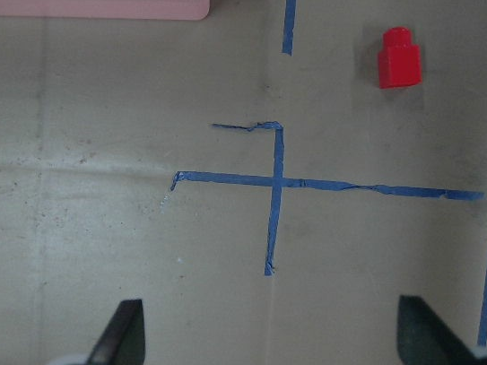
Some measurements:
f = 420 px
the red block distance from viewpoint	40.3 cm
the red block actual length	5.9 cm
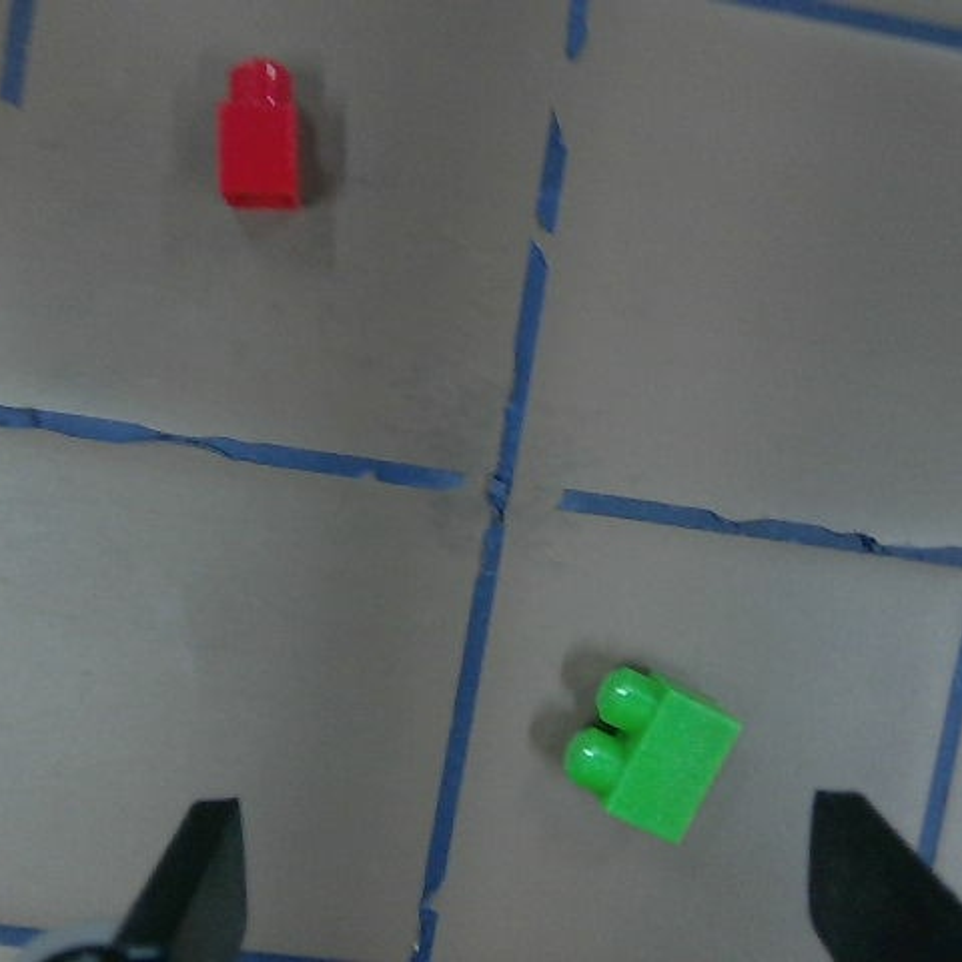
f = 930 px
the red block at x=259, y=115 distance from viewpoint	37.7 cm
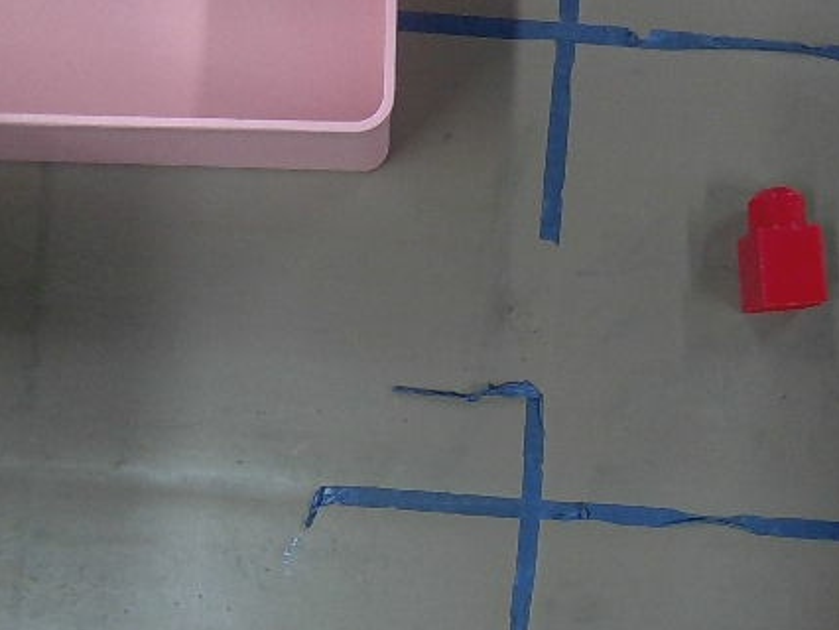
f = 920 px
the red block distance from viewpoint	42.9 cm
